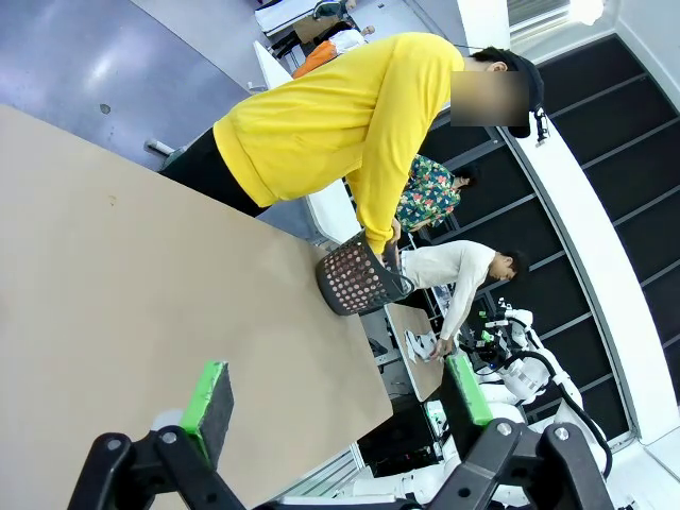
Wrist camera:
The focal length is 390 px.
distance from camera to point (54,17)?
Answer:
about 1.47 m
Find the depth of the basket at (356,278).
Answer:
about 1.06 m
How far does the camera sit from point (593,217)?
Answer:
about 3.97 m
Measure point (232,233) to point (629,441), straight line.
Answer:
about 5.04 m
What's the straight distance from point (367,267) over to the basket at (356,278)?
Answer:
about 0.05 m
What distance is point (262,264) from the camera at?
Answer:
about 0.88 m
